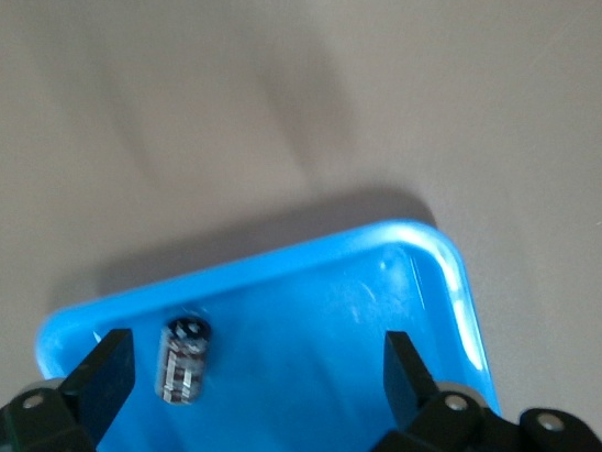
Quick check: width of the black capacitor at (182, 360)?
a) 0.6 cm
b) 2.7 cm
c) 0.9 cm
d) 1.6 cm
b) 2.7 cm
Okay, and how long is the black capacitor at (182, 360)?
a) 10.9 cm
b) 5.2 cm
b) 5.2 cm
how far away is the black capacitor at (182, 360) from the tray at (370, 309)
a) 21.1 cm
b) 11.8 cm
b) 11.8 cm
